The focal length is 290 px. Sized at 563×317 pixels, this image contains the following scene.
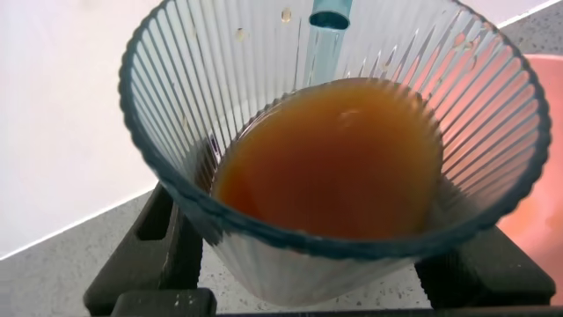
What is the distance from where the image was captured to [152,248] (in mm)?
73

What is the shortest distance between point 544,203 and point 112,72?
34.6cm

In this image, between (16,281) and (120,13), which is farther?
(16,281)

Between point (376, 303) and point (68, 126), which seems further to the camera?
point (68, 126)

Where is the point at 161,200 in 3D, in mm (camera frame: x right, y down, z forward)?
(-35, 13, 87)

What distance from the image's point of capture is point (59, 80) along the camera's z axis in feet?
0.793

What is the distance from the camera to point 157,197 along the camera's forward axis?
0.087 meters

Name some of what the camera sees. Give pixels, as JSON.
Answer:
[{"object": "liquid", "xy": [334, 158]}, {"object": "cup", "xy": [220, 79]}]

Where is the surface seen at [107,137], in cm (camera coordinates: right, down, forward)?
(-18.0, -2.1, 30.2)

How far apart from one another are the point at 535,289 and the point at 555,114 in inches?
6.83

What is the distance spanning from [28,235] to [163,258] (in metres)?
0.514

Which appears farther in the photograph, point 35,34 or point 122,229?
point 122,229

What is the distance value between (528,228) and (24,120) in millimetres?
425

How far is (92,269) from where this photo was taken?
370mm

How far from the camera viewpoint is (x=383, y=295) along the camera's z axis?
212 millimetres

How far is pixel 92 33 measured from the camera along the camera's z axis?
0.711ft

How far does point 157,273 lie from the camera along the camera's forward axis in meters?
0.068

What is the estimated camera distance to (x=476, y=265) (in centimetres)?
6.9
